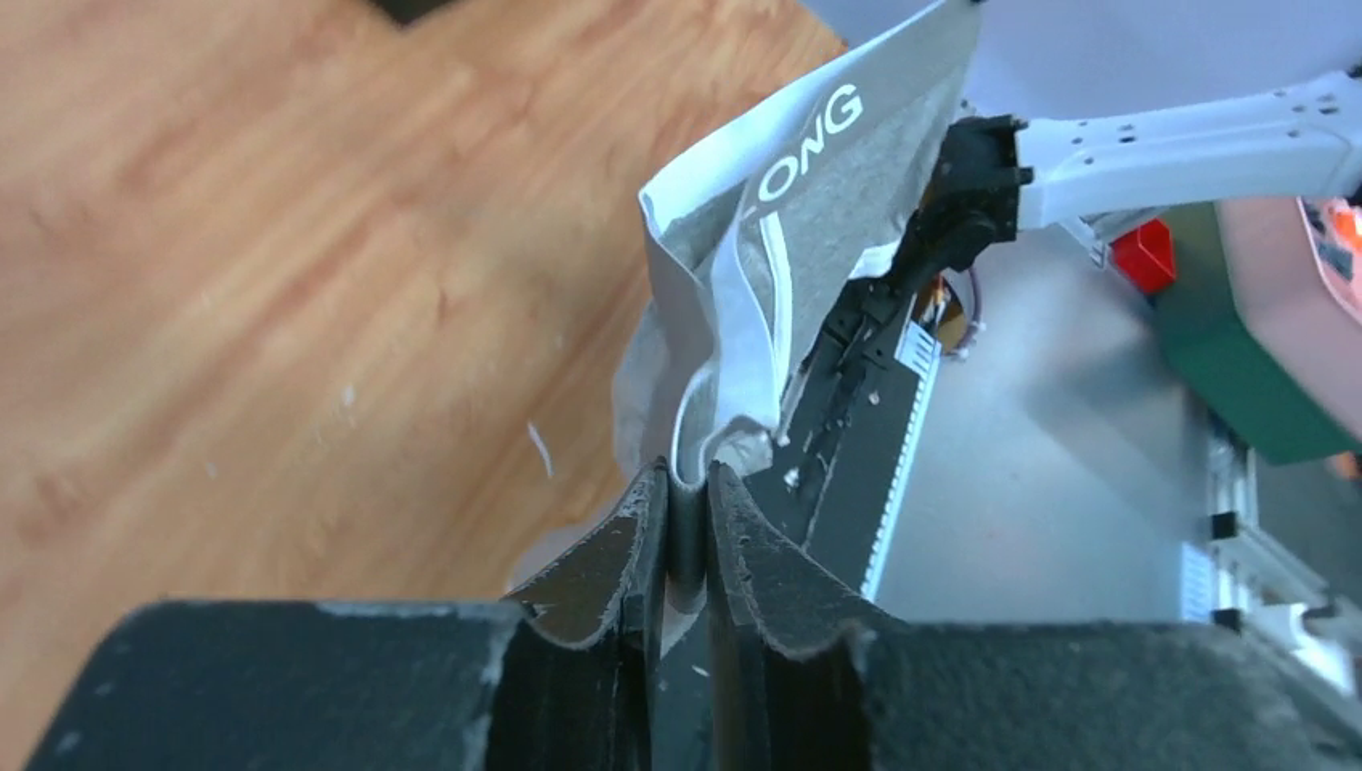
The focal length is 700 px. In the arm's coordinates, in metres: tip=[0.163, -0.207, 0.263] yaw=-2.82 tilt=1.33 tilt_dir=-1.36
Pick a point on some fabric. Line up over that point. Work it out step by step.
Fabric: at (778, 208)
Spot straight below the gripper: (478, 604)
Offset right in the image ≈ 0.037 m
Offset up in the image ≈ 0.095 m
Image right, in the arm's axes = (cos(yaw), sin(yaw)) = (cos(-2.82), sin(-2.82)) = (-0.949, -0.316)
Image up, in the arm's axes = (-sin(yaw), cos(yaw)) = (0.316, -0.949)
Move = offset right × image right + offset up × image up = 0.037 × (-0.949, -0.316) + 0.095 × (0.316, -0.949) = (-0.005, -0.102) m
Target = tip + move = (0.163, -0.207) + (-0.005, -0.102) = (0.158, -0.309) m
Length of the move = √((-0.005)² + (-0.102)²) = 0.102 m
Lined up already (within 0.02 m)? 0.102 ≥ 0.02, so no
